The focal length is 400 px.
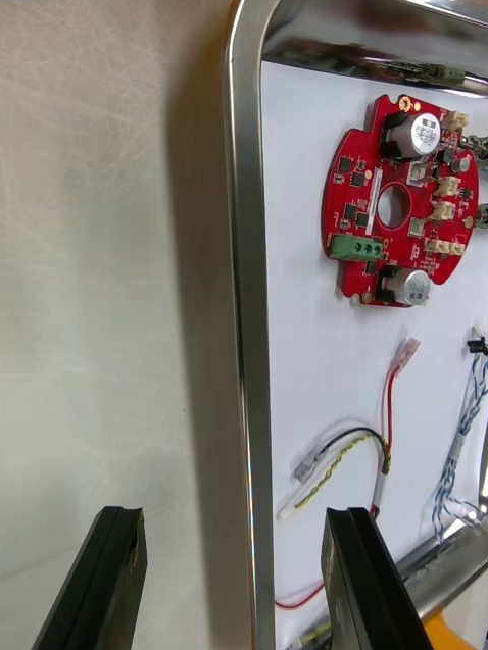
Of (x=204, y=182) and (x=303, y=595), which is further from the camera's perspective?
(x=303, y=595)

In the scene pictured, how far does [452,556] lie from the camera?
0.979 feet

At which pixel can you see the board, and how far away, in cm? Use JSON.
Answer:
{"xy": [401, 212], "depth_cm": 19.9}

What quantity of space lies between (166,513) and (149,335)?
0.262ft

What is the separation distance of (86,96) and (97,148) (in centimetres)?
1.4

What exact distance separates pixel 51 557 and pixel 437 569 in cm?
27.0

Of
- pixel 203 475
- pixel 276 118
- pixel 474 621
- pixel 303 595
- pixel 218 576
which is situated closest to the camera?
pixel 276 118

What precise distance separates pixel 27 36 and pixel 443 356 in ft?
0.837

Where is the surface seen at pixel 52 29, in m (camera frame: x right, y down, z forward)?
(-0.052, -0.080, 0.107)

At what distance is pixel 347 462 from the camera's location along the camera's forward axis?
0.227 metres

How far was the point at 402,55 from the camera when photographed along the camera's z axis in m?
0.167

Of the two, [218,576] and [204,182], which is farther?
[218,576]

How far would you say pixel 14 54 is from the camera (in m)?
0.104

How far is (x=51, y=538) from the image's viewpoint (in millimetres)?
142

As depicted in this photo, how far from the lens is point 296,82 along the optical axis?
15.2 cm

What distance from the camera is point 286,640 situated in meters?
0.240

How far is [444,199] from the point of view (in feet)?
0.681

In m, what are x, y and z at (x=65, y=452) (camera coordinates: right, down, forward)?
(-0.061, 0.044, 0.137)
